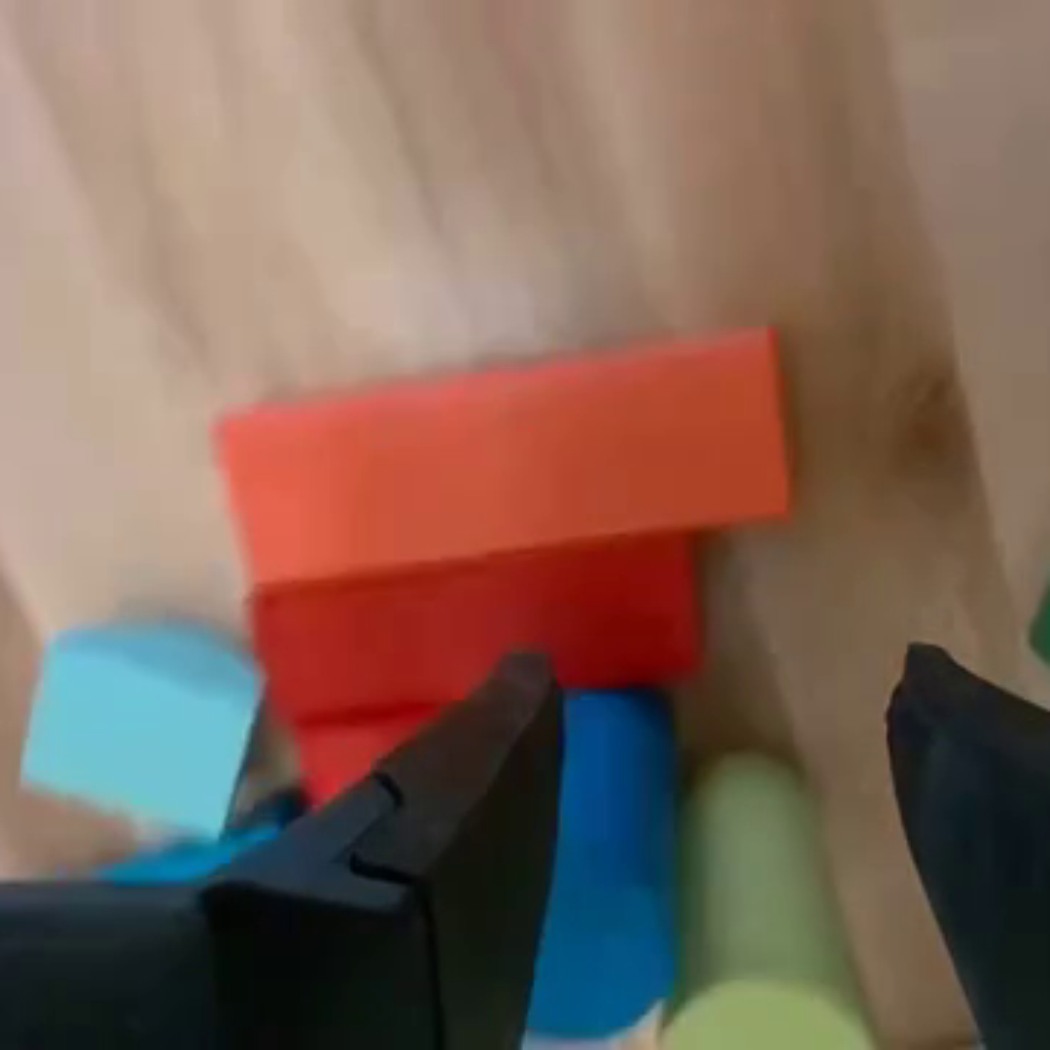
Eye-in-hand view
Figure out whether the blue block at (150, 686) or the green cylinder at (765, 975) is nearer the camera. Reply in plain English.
The nearer one is the green cylinder.
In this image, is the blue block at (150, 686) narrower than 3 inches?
yes
